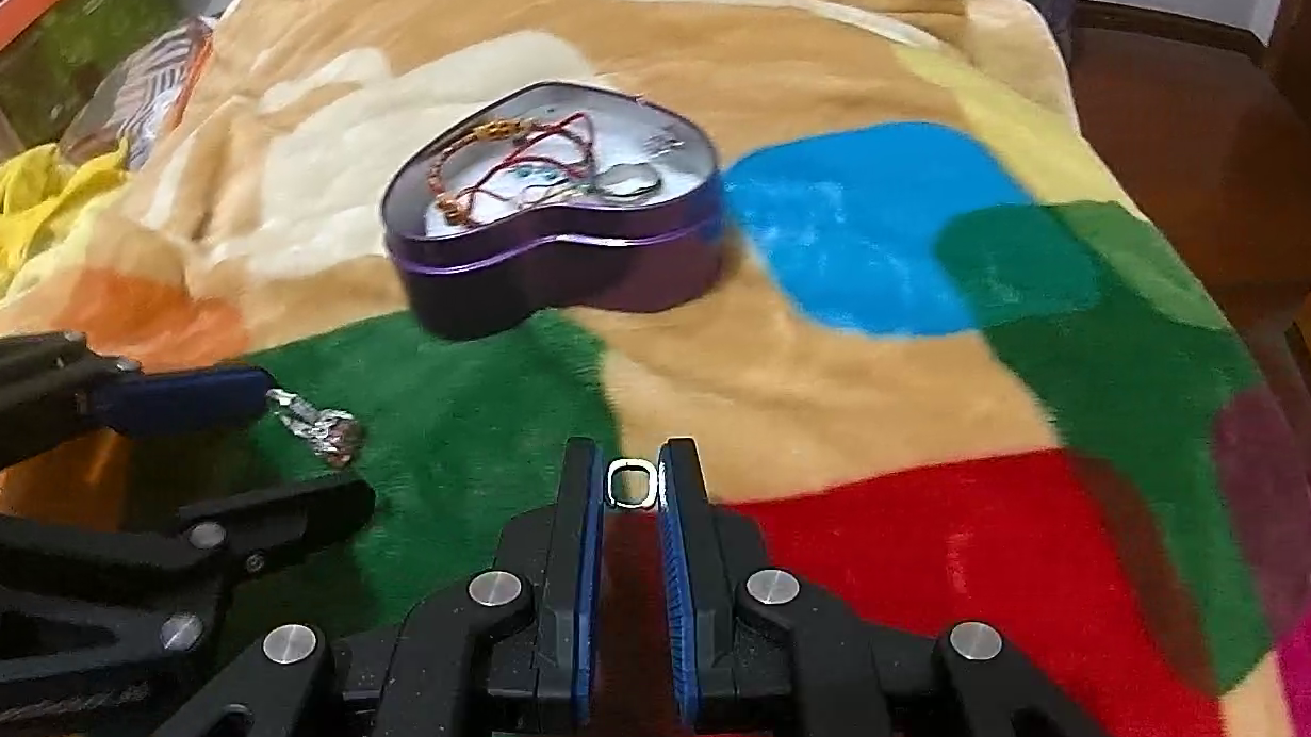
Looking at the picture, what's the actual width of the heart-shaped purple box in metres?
About 0.095 m.
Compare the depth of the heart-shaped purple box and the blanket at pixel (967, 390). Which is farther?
The heart-shaped purple box.
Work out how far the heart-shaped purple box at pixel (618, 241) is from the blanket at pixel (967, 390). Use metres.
About 0.098 m.
